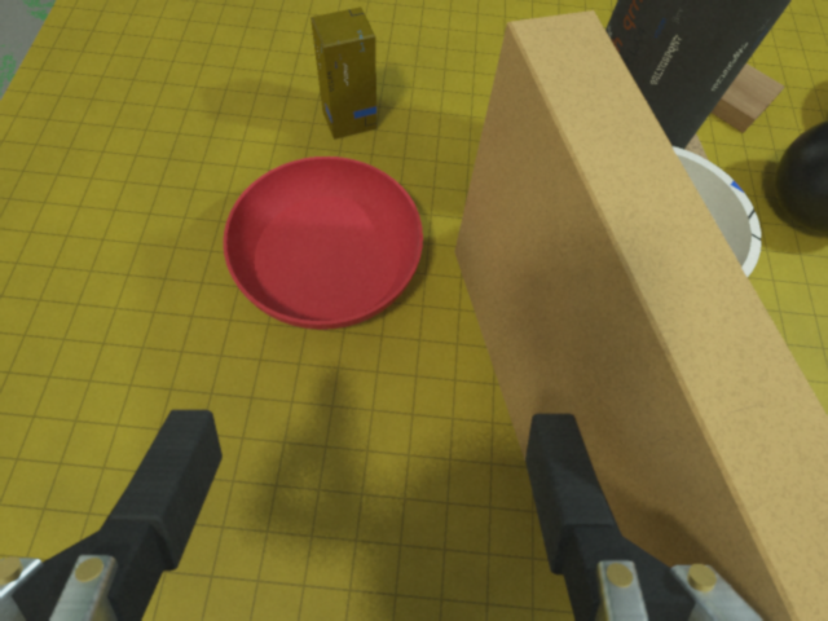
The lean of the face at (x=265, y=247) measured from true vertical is 90 deg.
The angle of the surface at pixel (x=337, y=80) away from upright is 0 deg.
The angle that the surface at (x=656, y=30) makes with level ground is 90 deg.
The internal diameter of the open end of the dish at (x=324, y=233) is 0.08 meters.
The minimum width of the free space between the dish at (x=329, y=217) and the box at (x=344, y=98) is 0.03 meters.
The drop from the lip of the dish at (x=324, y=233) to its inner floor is 0.02 meters.
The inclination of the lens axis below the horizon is 65 deg.
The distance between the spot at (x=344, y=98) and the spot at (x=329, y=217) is 0.06 meters.
